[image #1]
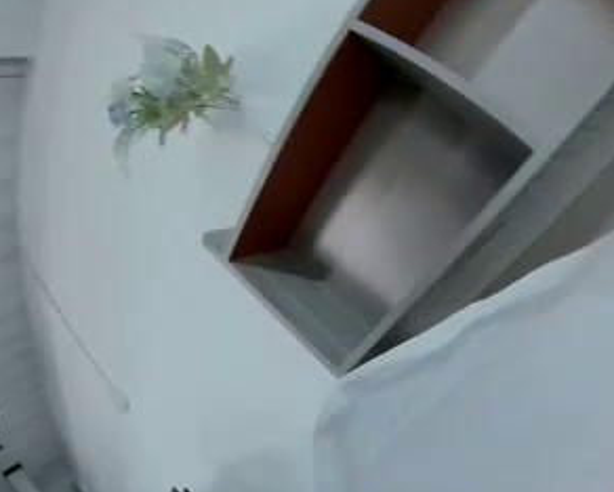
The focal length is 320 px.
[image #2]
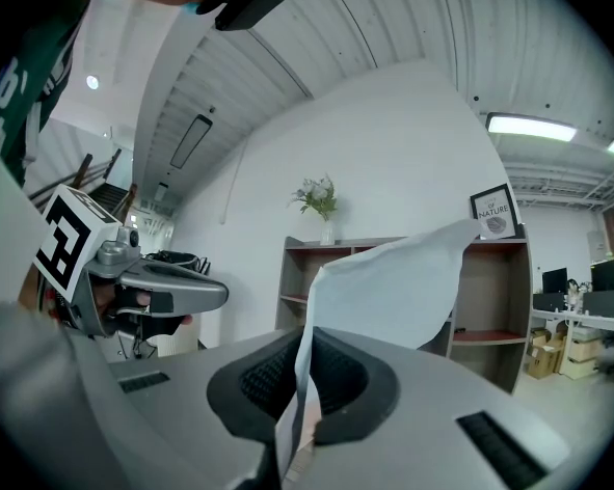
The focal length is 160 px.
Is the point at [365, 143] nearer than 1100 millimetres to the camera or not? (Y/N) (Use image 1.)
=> Y
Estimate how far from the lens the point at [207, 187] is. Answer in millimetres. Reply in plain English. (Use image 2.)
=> Depth: 2121 millimetres.
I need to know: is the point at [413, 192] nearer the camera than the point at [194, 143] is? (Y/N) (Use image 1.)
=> Y
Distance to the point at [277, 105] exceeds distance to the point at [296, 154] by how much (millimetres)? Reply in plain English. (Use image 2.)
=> Estimated 355 millimetres.
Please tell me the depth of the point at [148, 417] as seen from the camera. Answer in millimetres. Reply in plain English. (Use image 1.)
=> Around 1002 millimetres.
